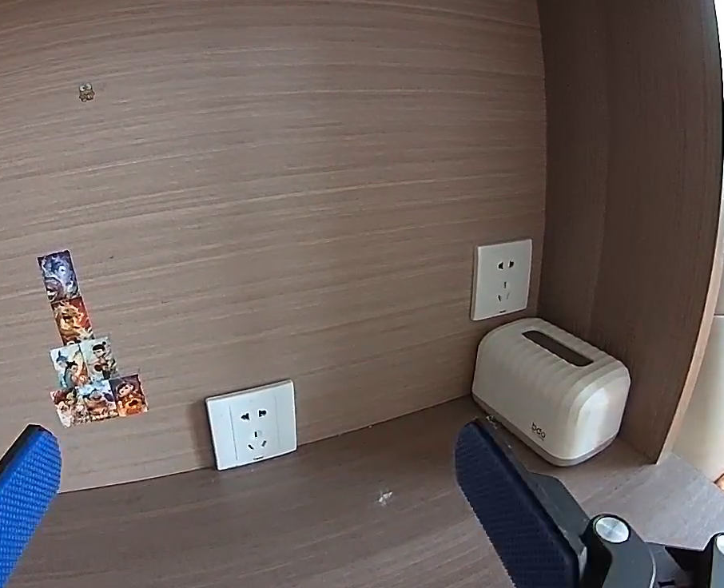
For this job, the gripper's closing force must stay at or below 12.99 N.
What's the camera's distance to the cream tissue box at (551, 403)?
44.7 cm
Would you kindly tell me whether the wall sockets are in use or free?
Both visible wall sockets are free, with nothing plugged in.
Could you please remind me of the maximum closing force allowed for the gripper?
12.99 N
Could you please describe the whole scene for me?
The view shows a wood-grain nook with a mostly clear surface and two white power sockets on the back panel. A cream ribbed box with a slot in its top sits in the right corner, and a cluster of colourful pictures is stuck to the panel on the left. Two blue-padded gripper fingers reach in from the bottom of the view.
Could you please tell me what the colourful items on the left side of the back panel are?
Small picture stickers or cards
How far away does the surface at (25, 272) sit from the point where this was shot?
32.4 cm
